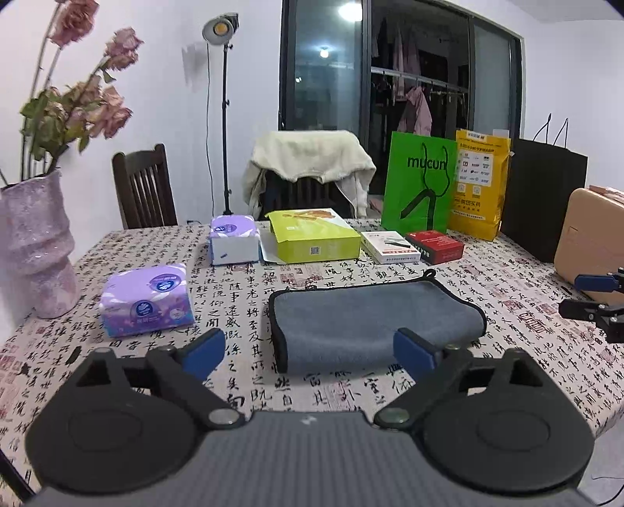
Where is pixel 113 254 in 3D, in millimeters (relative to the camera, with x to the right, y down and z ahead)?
(-480, -13, 595)

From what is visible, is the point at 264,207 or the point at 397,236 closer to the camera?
the point at 397,236

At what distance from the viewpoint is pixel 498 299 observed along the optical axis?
1.522ft

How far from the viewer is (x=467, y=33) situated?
1.761 m

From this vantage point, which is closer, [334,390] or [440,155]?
[334,390]

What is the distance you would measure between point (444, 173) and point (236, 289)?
0.587 metres

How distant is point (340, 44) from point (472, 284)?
2.081 metres

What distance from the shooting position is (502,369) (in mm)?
74

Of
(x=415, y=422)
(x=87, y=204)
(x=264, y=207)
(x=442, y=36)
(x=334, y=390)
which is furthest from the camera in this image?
(x=442, y=36)

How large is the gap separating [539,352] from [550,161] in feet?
1.831

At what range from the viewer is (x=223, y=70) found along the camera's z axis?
1.426m

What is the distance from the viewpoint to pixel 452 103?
2725mm

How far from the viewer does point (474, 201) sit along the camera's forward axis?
0.721 metres

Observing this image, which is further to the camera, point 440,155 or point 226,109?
point 226,109

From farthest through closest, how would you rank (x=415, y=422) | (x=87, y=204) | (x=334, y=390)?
(x=87, y=204), (x=334, y=390), (x=415, y=422)

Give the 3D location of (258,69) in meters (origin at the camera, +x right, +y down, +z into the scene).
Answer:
(-0.352, -1.291, 1.653)

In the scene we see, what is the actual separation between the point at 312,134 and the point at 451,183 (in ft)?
3.032

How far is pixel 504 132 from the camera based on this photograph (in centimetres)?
66.5

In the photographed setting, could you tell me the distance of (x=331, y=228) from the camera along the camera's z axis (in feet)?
2.018

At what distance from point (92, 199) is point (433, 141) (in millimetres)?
923

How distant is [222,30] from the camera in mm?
1223

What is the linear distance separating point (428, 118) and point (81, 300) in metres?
2.963

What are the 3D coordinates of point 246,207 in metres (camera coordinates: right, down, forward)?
(-0.424, -0.346, 1.886)
